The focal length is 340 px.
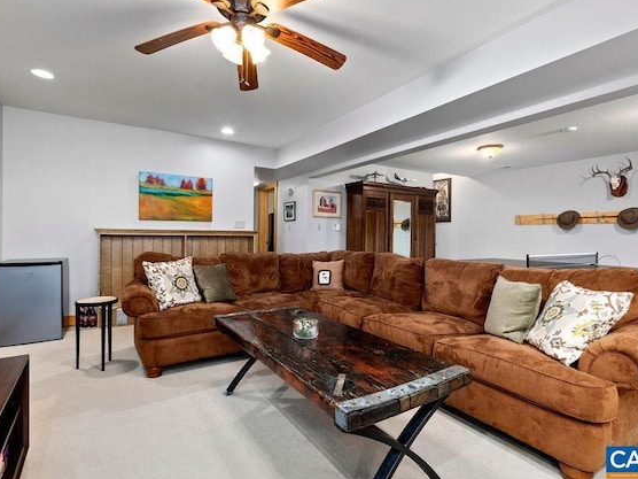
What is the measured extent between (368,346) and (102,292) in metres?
3.64

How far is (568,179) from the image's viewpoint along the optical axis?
5.52 metres

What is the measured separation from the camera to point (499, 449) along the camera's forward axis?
176cm

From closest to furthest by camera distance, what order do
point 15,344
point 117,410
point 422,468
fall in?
point 422,468
point 117,410
point 15,344

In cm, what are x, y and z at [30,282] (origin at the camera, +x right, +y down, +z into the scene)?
(-284, 42, 333)

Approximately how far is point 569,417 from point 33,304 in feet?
14.3

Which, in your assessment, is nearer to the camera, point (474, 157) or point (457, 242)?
point (474, 157)

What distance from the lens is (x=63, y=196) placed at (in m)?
3.97

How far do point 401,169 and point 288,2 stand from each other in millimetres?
4640

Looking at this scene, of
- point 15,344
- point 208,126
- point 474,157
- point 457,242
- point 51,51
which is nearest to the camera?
point 51,51

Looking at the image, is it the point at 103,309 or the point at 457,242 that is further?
the point at 457,242

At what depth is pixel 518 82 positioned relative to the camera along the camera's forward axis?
2328 mm

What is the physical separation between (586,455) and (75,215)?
4955 mm

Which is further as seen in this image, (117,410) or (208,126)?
(208,126)

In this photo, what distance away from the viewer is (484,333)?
239 cm

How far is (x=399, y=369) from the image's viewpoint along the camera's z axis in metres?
1.49

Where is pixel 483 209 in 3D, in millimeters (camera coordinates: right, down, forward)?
(3272, -593, 6760)

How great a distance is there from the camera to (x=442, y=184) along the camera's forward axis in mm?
7462

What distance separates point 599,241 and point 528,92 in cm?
403

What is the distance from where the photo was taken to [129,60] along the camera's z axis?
2.68 meters

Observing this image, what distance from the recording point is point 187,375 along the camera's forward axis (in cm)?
264

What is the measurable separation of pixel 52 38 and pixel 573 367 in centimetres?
386

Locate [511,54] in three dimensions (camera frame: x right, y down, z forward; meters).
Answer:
(1.28, -1.23, 2.26)
